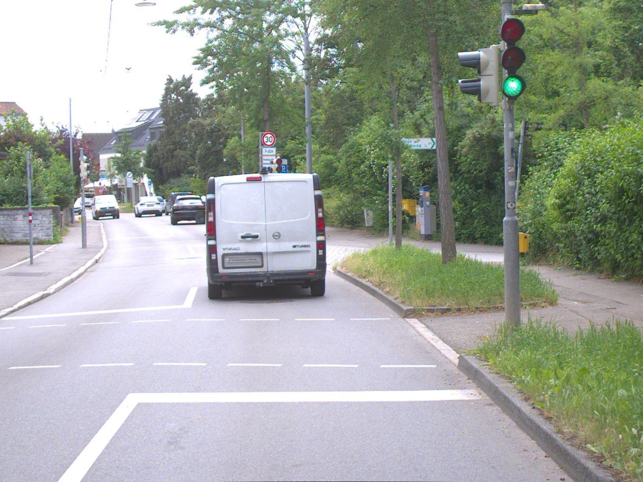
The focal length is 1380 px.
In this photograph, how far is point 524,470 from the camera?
798 cm

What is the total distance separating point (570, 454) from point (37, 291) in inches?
736

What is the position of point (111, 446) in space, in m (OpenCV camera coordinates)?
(-1.32, 1.28, 8.66)

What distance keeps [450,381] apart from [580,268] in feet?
51.4

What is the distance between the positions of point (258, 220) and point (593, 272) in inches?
304

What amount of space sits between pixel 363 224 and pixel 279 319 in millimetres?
40059

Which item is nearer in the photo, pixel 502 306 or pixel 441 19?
pixel 502 306

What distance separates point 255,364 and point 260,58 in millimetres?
42491

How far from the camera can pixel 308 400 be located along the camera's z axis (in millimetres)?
10490

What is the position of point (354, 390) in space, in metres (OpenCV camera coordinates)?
(0.27, 1.19, 11.02)

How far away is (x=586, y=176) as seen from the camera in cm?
2514

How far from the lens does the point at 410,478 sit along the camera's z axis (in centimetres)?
772

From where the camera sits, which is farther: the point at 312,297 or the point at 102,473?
the point at 312,297

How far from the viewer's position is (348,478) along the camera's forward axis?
7.73 metres

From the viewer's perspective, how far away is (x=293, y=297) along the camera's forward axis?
70.3 ft

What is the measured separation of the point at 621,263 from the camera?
23.0 m

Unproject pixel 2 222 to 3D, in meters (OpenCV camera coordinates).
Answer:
(-12.15, -0.70, 52.51)

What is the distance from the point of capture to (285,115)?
5817cm

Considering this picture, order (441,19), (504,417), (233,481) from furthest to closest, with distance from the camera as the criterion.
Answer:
(441,19), (504,417), (233,481)

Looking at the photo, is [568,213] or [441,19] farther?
[568,213]

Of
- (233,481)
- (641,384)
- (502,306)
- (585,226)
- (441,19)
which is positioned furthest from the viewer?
(585,226)

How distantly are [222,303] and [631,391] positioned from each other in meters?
12.6

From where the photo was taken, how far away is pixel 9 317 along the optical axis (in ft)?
64.4
